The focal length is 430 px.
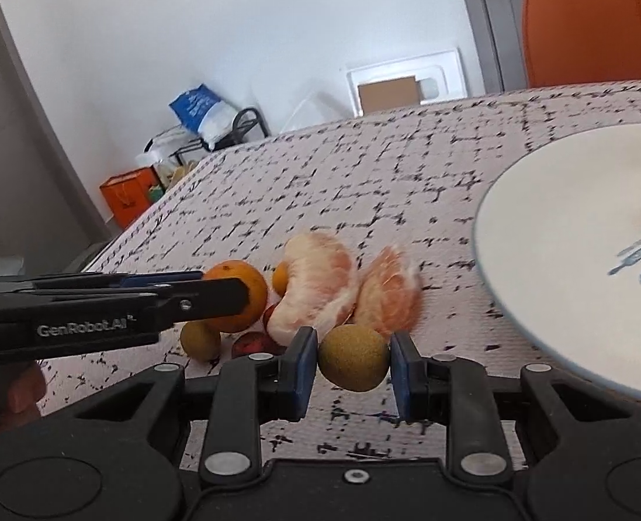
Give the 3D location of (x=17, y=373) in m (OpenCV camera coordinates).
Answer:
(-0.124, 0.048, 0.142)

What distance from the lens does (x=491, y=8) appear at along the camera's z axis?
1.294m

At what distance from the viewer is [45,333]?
0.123 meters

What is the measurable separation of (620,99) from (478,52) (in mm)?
1301

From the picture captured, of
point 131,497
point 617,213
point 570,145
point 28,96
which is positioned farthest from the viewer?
point 28,96

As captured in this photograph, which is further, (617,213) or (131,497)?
(617,213)

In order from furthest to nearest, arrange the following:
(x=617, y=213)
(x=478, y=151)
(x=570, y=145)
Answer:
(x=478, y=151)
(x=570, y=145)
(x=617, y=213)

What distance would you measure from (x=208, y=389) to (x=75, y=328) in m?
0.072

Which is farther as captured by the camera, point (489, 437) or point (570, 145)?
point (570, 145)

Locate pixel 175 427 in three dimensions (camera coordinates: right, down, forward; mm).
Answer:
(-30, 34, 81)

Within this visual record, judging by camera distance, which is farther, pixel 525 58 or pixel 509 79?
pixel 509 79

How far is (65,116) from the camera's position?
2.383 m

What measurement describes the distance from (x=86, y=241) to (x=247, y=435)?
9.876 ft

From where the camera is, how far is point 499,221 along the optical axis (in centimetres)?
20.6

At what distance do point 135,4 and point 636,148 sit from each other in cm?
224.1

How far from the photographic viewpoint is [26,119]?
2147mm

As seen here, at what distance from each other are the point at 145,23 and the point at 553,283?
7.318ft

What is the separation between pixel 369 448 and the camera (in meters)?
0.172

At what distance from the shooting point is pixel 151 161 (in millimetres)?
2100

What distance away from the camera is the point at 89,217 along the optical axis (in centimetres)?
258.1

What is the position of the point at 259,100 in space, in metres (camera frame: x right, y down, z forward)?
(-0.292, -0.732, 1.908)

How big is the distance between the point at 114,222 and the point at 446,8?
7.741 feet

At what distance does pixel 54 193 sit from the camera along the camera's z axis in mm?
2390
